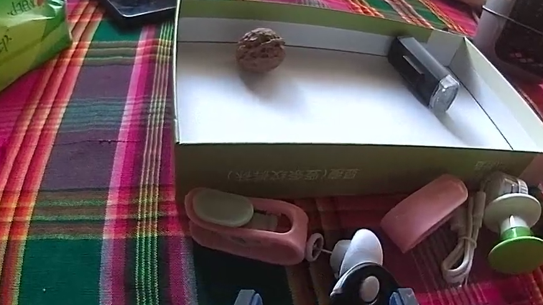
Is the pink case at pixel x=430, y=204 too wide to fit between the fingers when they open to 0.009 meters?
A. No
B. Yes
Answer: B
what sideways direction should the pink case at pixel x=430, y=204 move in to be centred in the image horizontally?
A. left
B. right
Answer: A
